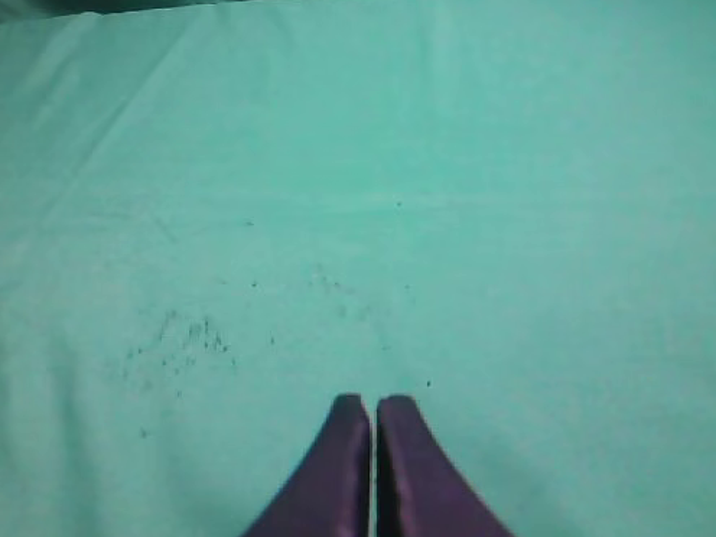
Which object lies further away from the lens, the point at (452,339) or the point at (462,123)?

point at (462,123)

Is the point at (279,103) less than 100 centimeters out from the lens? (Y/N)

Y

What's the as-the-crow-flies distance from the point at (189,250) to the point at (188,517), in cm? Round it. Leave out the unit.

16

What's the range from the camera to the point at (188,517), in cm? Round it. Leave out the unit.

26

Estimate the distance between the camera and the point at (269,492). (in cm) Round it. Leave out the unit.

27

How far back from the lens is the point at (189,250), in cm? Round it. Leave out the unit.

38

